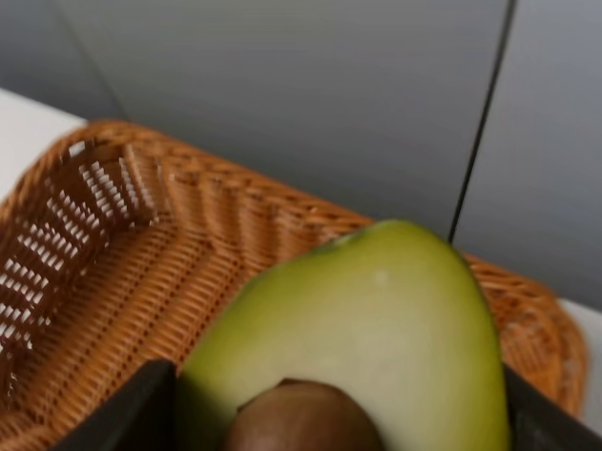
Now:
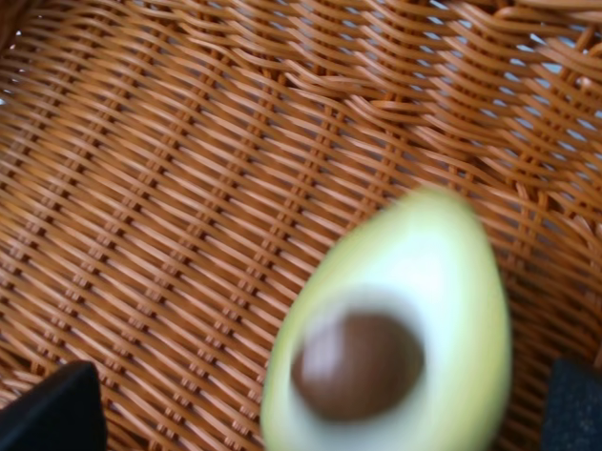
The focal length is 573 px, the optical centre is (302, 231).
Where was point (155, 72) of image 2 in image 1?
[194, 271]
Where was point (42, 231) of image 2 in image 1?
[117, 373]
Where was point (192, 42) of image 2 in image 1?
[217, 253]
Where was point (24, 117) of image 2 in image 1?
[108, 299]
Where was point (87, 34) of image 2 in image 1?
[151, 247]
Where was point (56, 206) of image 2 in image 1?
[127, 356]
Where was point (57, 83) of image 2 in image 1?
[131, 277]
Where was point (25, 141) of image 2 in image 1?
[108, 314]
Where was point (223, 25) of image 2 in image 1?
[237, 245]
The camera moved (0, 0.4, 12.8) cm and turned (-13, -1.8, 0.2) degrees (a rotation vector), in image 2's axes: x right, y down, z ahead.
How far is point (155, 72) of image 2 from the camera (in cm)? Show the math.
Same point in image 1: (194, 271)
Lens distortion: small
Corrected for the turn = (194, 271) rotated by (13, 1.8, -0.2) degrees = (212, 141)
Parallax in y = 141 − 72 = 69 px
Pixels from centre = 141 − 231 = -90 px
Depth = (focal length × move down − pixels from centre × move ahead) ÷ parallax = (573 × 0.4 − (-90) × 12.8) ÷ 69 = (229.2 − (-1152)) ÷ 69 = 1381.2 ÷ 69 = 20.0 cm
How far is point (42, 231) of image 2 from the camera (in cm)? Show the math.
Same point in image 1: (117, 373)
Lens distortion: small
Corrected for the turn = (117, 373) rotated by (13, 1.8, -0.2) degrees = (142, 240)
Parallax in x = 142 − 42 = 100 px
Pixels from centre = 142 − 302 = -160 px
Depth = (focal length × move right − pixels from centre × move ahead) ÷ parallax = (573 × 0 − (-160) × 12.8) ÷ 100 = (0 − (-2048)) ÷ 100 = 2048 ÷ 100 = 20.5 cm
